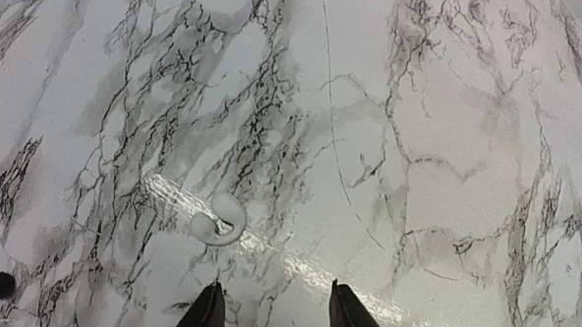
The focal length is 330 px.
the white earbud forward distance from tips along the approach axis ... 72mm
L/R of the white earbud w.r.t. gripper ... left
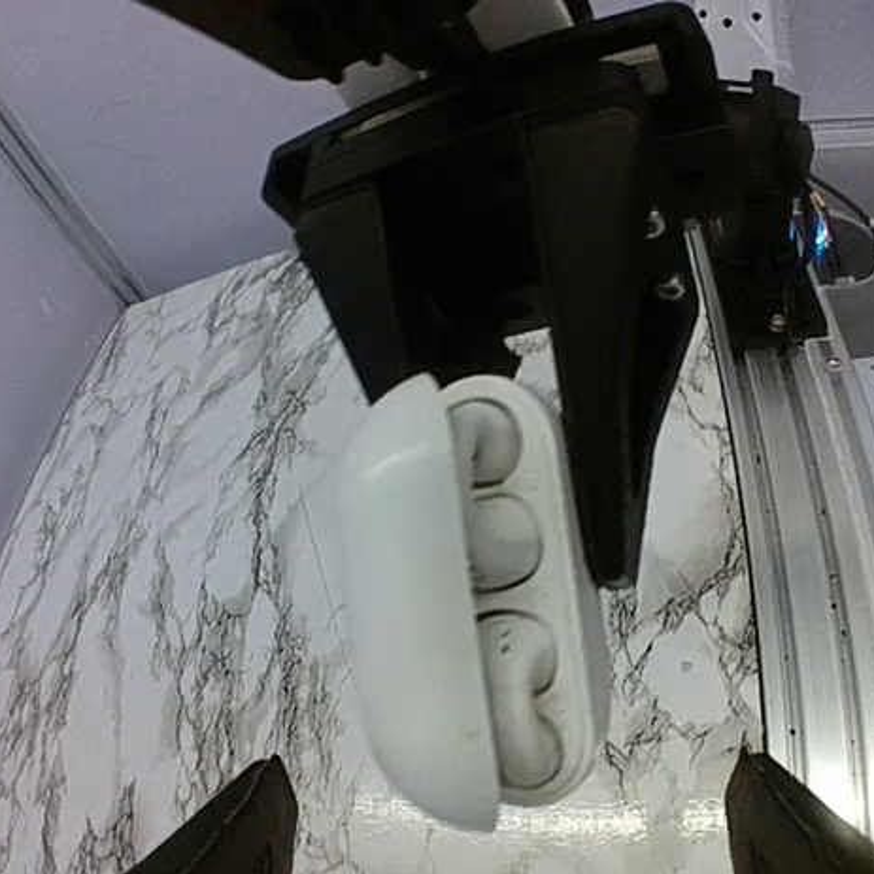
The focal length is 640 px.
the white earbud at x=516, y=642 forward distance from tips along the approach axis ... 7mm
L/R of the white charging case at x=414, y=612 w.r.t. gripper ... left
